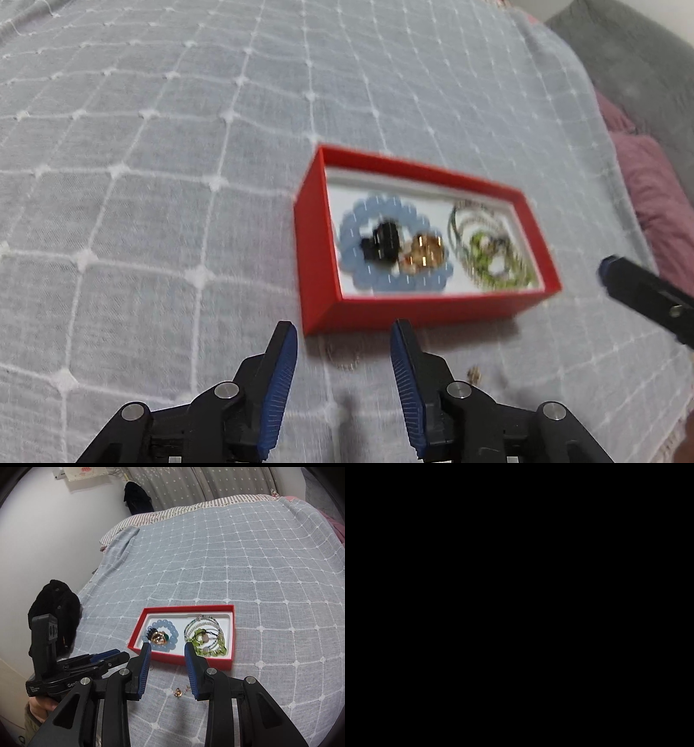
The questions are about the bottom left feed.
Input: How far does the green stone at [166, 637] lie from the point of view of this shot, in cm?
Output: ~22.4 cm
Input: Is the distance from the camera to the black garment at [56, 605] greater than the distance to the surface at [187, 599]? (yes/no)
Output: yes
Input: Tell me if the surface at [89, 572] is beyond 270 cm from the camera. (yes/no)
Output: no
Input: Distance of the surface at [190, 555] from the lens, in cm?
Output: ~47.8 cm
Input: Give an estimate of the distance between the green stone at [166, 637] and the surface at [226, 527]. (Unit: cm)
Output: ~59.9 cm
Input: distance camera the surface at [185, 595]
(Unit: cm)
Output: ~33.8 cm
Input: How far away from the viewer does the surface at [226, 527] sit, in cm?
Output: ~50.0 cm
Input: I want to know how far the black garment at [56, 605] is from the surface at [117, 664]. (Unit: cm)
Output: ~46.8 cm
